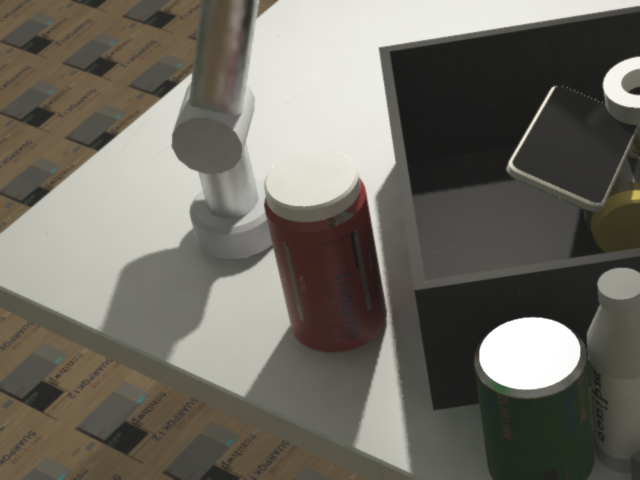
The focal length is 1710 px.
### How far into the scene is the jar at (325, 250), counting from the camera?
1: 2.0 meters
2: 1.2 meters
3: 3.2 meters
2: 1.2 meters

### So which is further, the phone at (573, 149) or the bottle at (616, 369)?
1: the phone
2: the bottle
1: the phone

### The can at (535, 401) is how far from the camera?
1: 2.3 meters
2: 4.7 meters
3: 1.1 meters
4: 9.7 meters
3: 1.1 meters

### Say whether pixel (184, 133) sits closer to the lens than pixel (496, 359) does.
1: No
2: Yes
1: No

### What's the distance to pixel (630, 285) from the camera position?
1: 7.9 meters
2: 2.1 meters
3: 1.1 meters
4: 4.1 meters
3: 1.1 meters

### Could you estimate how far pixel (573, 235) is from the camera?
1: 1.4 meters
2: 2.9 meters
1: 1.4 meters

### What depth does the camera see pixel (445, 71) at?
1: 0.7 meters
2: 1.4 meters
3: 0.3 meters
2: 1.4 meters

